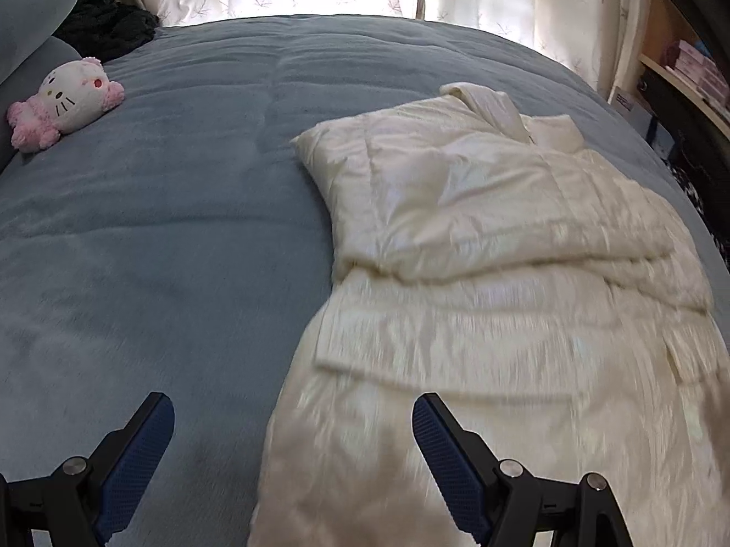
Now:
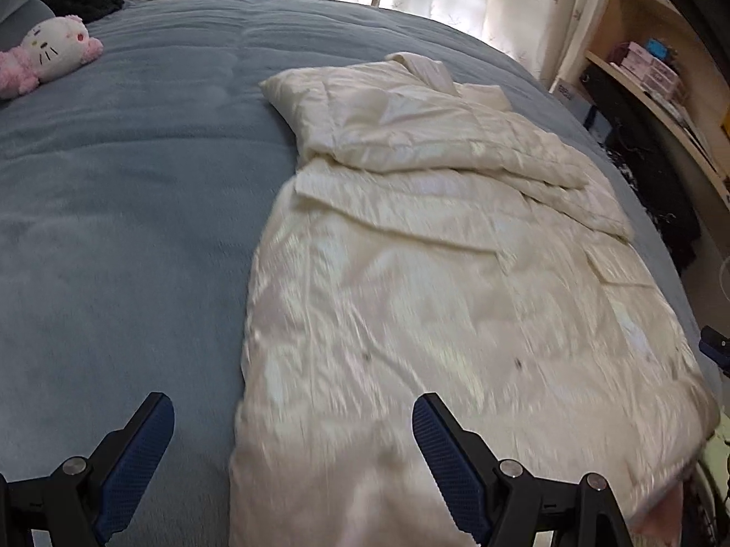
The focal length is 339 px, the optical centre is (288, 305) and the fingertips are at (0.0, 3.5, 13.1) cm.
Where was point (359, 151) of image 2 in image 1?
[411, 260]
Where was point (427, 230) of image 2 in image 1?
[489, 381]
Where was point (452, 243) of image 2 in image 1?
[519, 396]
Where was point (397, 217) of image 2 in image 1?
[454, 362]
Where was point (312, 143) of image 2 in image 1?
[349, 249]
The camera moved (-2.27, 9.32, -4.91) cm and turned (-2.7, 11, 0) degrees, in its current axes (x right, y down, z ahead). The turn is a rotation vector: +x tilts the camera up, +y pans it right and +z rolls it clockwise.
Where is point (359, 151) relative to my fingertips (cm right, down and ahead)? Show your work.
In image 1: (411, 260)
Lens distortion: too large to triangulate
Estimated depth ~ 27.2 cm
Right of the camera ~ 6.2 cm
Down from the camera ~ -13.6 cm
Offset = (right, down, depth) - fingertips = (6.2, -13.6, 27.2) - (0.0, 3.5, 13.1) = (6.2, -17.1, 14.1) cm
If I closed now, would that point be between the fingertips? no
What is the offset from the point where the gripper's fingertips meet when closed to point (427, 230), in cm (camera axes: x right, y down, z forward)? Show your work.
In image 1: (489, 381)
Lens distortion: too large to triangulate
Estimated depth ~ 23.4 cm
Right of the camera ~ 10.3 cm
Down from the camera ~ -5.6 cm
Offset = (right, down, depth) - fingertips = (10.3, -5.6, 23.4) - (0.0, 3.5, 13.1) = (10.3, -9.1, 10.3) cm
If I closed now, would that point be between the fingertips? no
